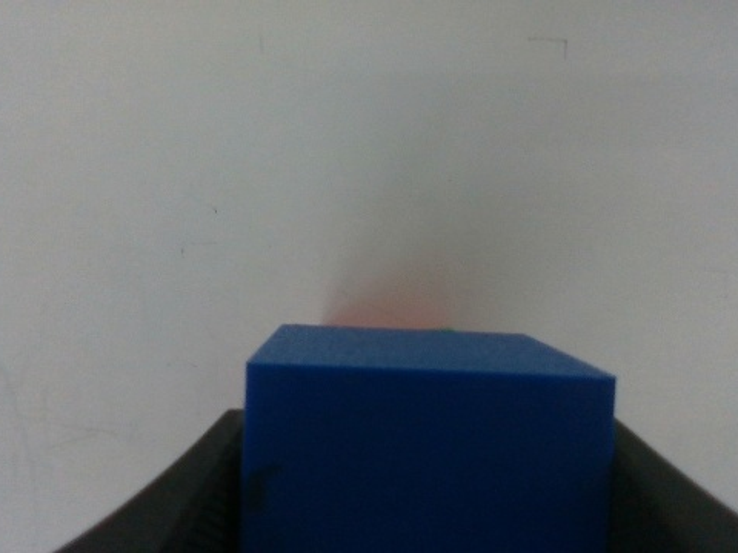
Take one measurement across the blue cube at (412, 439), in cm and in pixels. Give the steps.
Actual size ~ 5.1 cm
Edge pixels: (245, 439), (612, 439)
Apparent size = 612 - 245 = 367 px
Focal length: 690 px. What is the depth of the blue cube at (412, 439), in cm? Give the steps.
Distance = focal length * actual size / apparent size = 690 * 5.1 / 367 = 9.6 cm
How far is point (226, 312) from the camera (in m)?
0.25
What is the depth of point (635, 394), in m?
0.25
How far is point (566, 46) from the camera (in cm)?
26.2
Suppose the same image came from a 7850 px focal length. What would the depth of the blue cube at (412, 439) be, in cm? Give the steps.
Distance = focal length * actual size / apparent size = 7850 * 5.1 / 367 = 109.1 cm
